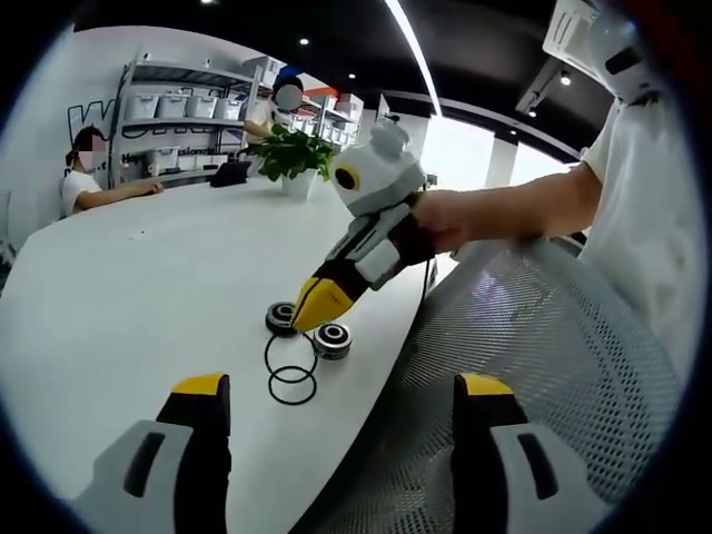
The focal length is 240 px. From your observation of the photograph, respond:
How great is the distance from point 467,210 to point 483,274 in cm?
12.4

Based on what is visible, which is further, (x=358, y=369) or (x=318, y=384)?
(x=358, y=369)

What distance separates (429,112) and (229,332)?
6258mm

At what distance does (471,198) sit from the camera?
0.208 metres

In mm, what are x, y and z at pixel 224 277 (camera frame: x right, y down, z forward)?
(-193, 10, 322)

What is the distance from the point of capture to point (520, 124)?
3204mm

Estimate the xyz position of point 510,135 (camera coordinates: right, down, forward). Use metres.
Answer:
(3.789, -3.231, 3.951)

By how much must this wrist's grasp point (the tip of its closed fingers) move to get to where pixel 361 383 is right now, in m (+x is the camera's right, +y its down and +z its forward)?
(0.006, 0.051, 0.095)

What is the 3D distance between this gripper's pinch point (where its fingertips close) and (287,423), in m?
0.095

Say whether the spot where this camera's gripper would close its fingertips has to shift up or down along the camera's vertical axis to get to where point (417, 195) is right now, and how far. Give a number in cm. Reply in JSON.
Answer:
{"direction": "up", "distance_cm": 12.8}

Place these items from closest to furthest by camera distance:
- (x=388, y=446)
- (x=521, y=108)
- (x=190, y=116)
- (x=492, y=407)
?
(x=492, y=407), (x=388, y=446), (x=190, y=116), (x=521, y=108)

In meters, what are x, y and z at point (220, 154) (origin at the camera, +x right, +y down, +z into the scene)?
(-1.692, -1.518, 2.451)

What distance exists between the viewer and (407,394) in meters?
0.213

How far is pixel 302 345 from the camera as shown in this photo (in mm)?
241

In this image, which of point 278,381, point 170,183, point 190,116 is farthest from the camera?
point 170,183

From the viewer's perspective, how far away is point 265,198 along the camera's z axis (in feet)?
2.743

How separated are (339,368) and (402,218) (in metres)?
0.155

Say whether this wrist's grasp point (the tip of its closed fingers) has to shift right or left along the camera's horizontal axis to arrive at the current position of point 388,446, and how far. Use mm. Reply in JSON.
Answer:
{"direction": "right", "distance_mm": 28}

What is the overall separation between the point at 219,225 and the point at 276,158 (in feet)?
1.520

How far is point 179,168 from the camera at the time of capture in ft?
5.617

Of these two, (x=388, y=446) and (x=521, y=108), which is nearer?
(x=388, y=446)

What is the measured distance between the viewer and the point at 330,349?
0.737 feet

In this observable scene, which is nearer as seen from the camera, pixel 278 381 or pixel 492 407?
pixel 492 407

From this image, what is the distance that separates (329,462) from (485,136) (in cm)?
622.6

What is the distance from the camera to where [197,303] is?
25.7cm

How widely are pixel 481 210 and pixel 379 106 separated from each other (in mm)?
2109

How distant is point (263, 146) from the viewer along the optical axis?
2.620 ft
